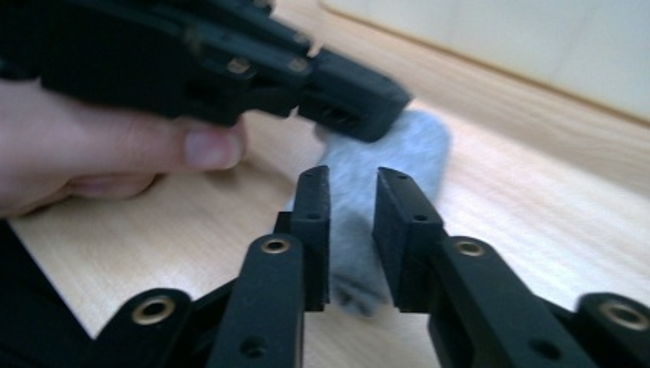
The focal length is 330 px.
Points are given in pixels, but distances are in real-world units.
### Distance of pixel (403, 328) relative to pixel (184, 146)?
Roughly 0.099 m.

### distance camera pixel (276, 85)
Roughly 0.102 m.

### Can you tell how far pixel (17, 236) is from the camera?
Roughly 0.157 m.

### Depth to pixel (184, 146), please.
Roughly 0.109 m.

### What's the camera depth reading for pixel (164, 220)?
Roughly 0.154 m.

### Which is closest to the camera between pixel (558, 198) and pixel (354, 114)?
Pixel (354, 114).

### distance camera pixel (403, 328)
Roughly 0.119 m.

